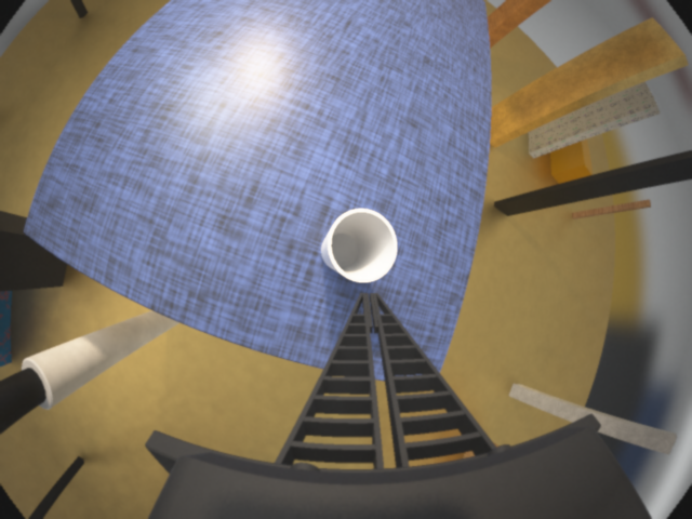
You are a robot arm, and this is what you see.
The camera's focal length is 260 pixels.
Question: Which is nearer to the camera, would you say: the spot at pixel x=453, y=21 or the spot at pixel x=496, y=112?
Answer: the spot at pixel x=453, y=21

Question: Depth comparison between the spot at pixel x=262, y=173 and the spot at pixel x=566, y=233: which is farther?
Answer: the spot at pixel x=566, y=233

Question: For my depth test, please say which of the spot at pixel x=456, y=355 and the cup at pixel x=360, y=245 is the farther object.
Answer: the spot at pixel x=456, y=355

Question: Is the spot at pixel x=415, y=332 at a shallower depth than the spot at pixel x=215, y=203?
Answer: no

